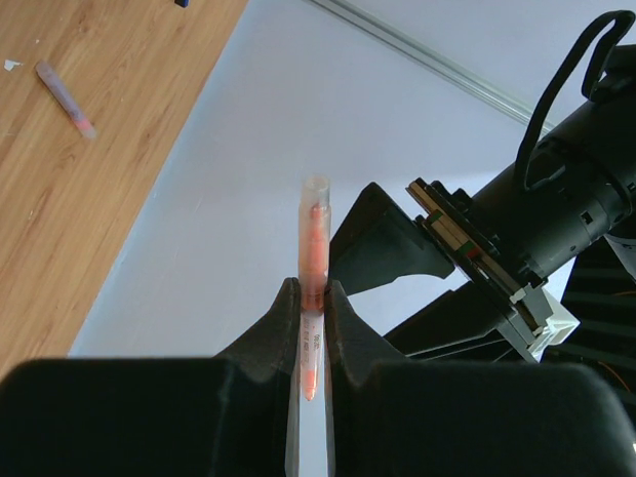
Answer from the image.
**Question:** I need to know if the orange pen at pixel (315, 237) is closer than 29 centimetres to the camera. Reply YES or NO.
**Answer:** YES

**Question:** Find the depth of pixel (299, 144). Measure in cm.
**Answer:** 83 centimetres

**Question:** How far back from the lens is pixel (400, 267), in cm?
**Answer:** 24 centimetres

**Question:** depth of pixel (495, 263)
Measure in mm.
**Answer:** 170 millimetres

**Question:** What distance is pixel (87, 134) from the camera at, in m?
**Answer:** 0.40 metres

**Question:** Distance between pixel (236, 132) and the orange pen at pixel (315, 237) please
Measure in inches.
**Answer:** 29 inches

